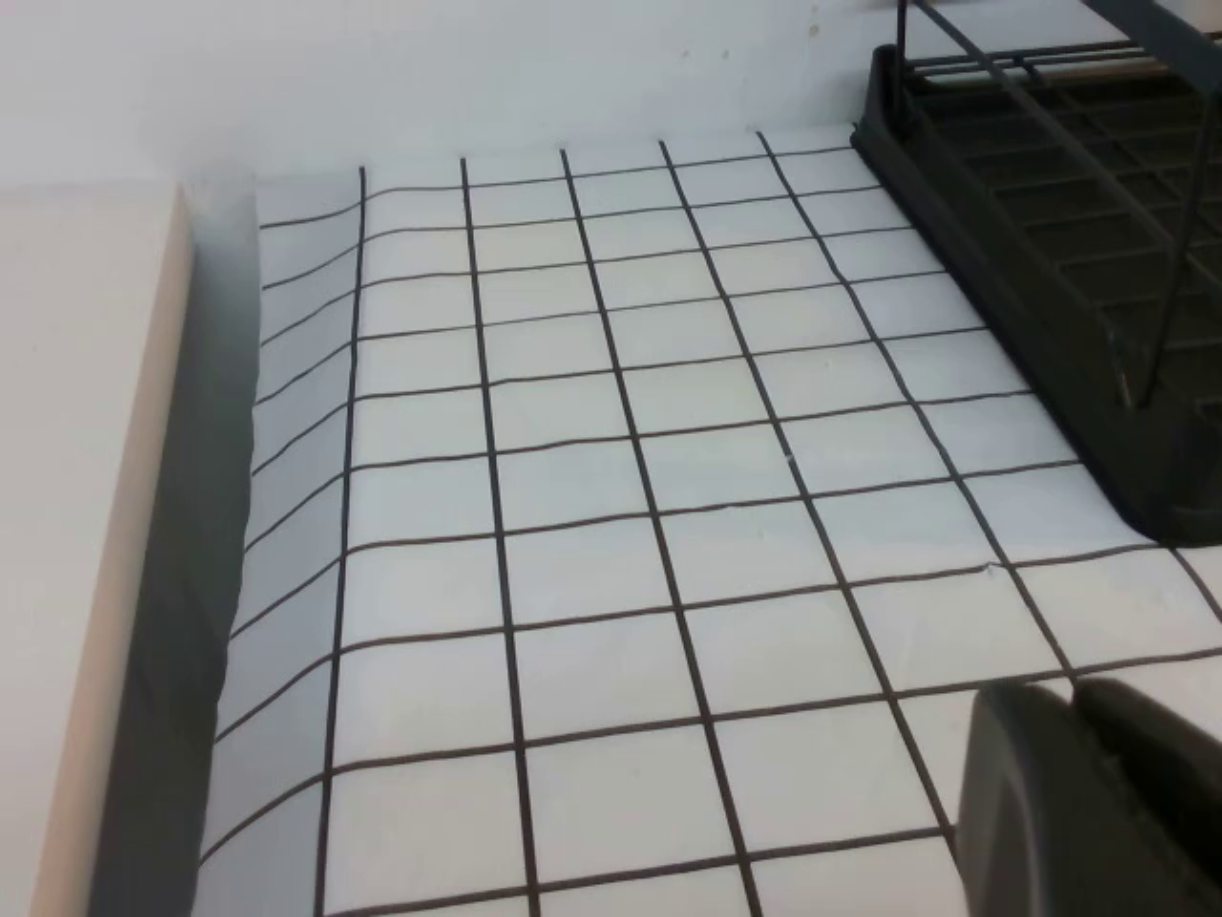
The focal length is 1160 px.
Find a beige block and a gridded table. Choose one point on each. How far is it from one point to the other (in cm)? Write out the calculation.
Beige block: at (77, 537), depth ≈ 39.7 cm
Gridded table: at (611, 497), depth ≈ 40.8 cm
Difference in the image plane ≈ 18.1 cm
Depth difference = 40.8 - 39.7 = 1.1 cm
Straight-line distance = √(difference in the image plane² + depth difference²) = √(18.1² + 1.1²) = 18.1 cm
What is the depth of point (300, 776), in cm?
32.3
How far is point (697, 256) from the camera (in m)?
0.534
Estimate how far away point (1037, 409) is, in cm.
44.2
